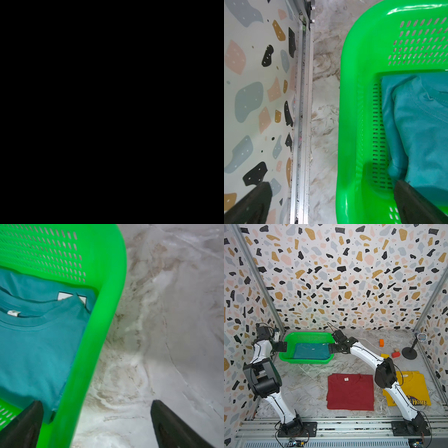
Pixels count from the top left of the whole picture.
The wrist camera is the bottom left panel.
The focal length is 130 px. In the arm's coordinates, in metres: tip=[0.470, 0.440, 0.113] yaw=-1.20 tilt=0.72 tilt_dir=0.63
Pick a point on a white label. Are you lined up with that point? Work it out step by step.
White label: pixel (62, 296)
Where the gripper would land, going straight down: (111, 388)
Error right in the image ≈ -0.069 m
Error up in the image ≈ 0.126 m
Image right, in the arm's axes = (cos(yaw), sin(yaw)) = (cos(-1.20), sin(-1.20)) = (0.362, -0.932)
Image up, in the arm's axes = (-sin(yaw), cos(yaw)) = (0.932, 0.362)
Move = error right × image right + error up × image up = -0.069 × (0.362, -0.932) + 0.126 × (0.932, 0.362) = (0.092, 0.110) m
New position = tip + move = (0.470, 0.440) + (0.092, 0.110) = (0.562, 0.550) m
Length of the move = √(0.092² + 0.110²) = 0.143 m
Lined up (within 0.02 m)? 0.143 ≥ 0.02, so no
